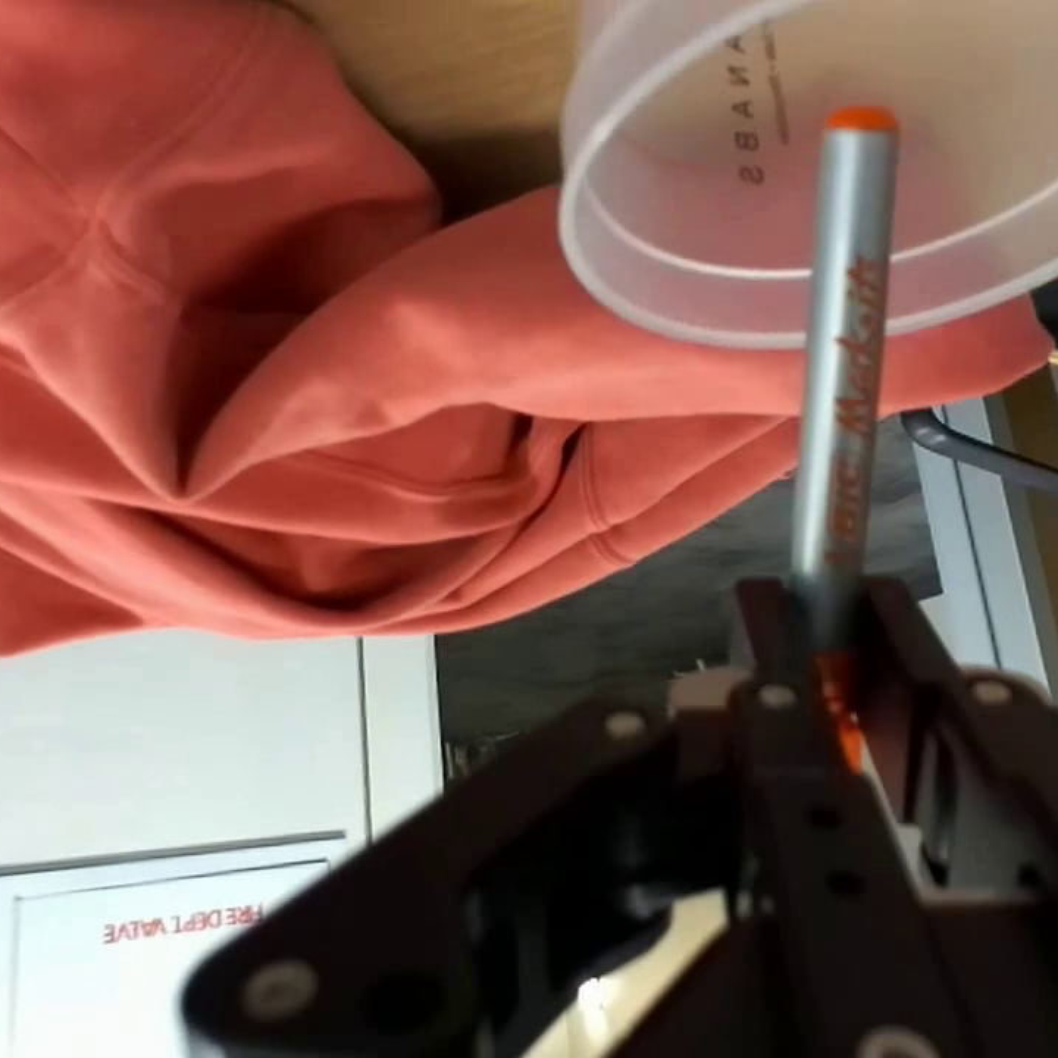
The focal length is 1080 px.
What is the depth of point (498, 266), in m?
0.288
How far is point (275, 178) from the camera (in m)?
0.265
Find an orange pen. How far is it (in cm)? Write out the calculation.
Position in the image: (848, 338)
Endpoints: (802, 409), (877, 415)
Apparent size = √((877 - 802)² + (415 - 409)²) = 75 px
True size ≈ 1.0 cm
Depth = focal length · true size / apparent size = 1080 · 1.0 / 75 = 14.4 cm
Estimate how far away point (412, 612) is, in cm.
41.1
